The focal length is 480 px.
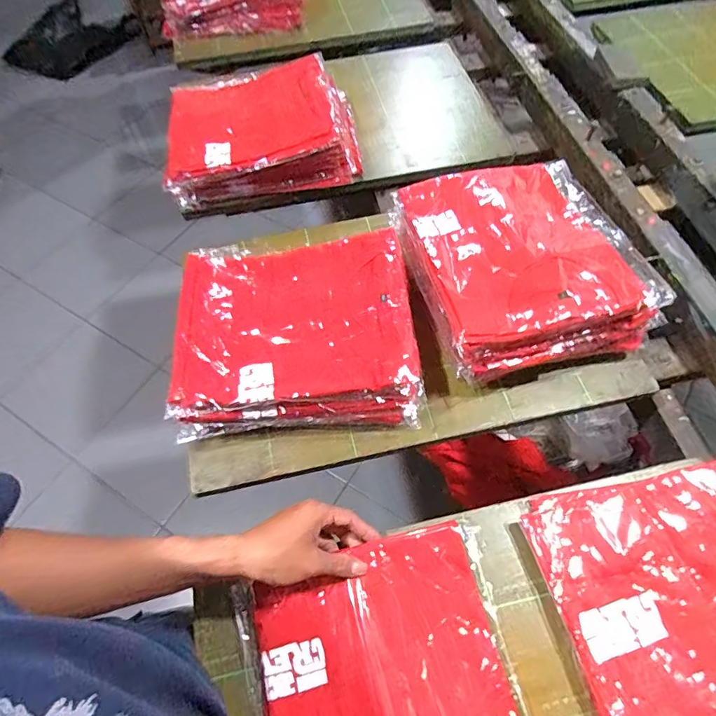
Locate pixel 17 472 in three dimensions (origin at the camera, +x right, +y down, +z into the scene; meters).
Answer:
(-1.140, 0.383, 1.604)

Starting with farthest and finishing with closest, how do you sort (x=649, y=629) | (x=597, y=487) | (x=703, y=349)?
(x=703, y=349), (x=597, y=487), (x=649, y=629)

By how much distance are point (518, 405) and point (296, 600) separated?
1.134 ft

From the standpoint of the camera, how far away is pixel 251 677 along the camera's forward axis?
0.467 meters

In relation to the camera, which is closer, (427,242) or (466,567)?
(466,567)

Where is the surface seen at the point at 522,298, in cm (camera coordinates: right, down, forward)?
(19.9, -7.2, 58.1)

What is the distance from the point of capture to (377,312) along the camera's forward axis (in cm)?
59.6

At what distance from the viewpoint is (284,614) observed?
485 mm

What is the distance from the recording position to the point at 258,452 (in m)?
0.587

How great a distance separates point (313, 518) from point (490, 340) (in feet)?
0.920

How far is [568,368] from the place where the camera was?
634 mm

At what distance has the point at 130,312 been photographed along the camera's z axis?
203.3 cm

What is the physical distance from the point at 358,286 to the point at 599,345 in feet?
1.032

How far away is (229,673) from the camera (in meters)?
0.474

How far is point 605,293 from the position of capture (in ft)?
1.858

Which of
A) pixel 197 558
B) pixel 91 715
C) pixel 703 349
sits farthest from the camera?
pixel 703 349

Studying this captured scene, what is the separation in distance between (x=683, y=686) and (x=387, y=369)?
1.317 feet

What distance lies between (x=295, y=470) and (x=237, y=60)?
1039mm

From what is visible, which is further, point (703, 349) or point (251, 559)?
point (703, 349)

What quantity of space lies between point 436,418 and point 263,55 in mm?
1018

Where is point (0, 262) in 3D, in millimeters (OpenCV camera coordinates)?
(-1565, -418, 2098)

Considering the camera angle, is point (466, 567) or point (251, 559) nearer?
point (251, 559)

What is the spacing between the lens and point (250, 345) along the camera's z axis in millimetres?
592
